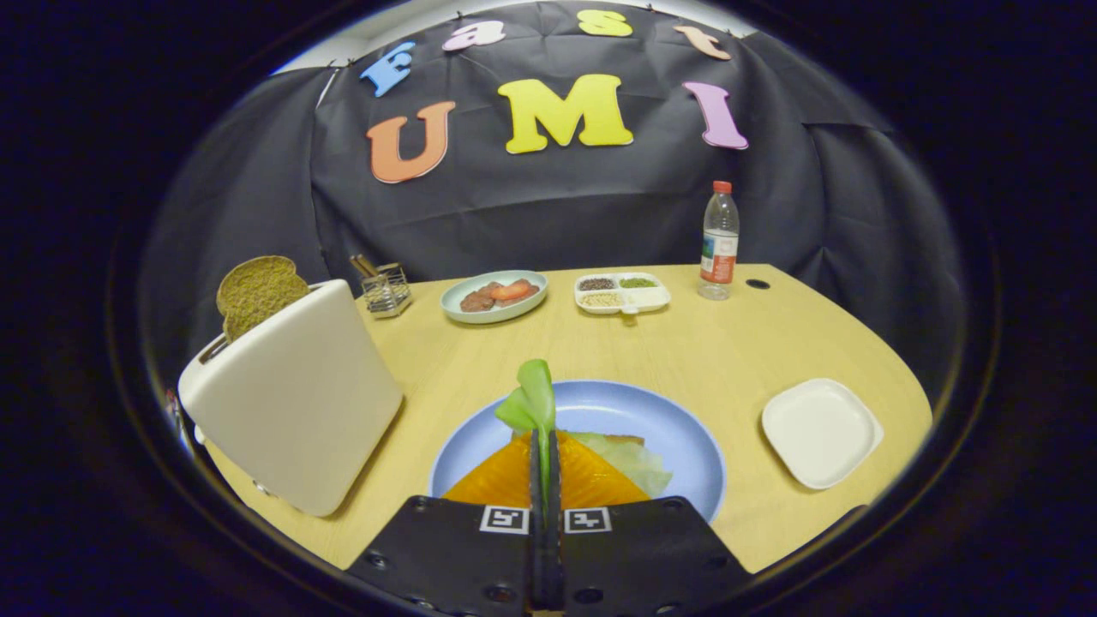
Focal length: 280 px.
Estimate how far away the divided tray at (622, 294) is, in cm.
49.4
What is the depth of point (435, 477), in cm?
14.0
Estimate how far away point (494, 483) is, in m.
0.085
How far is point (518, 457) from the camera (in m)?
0.109
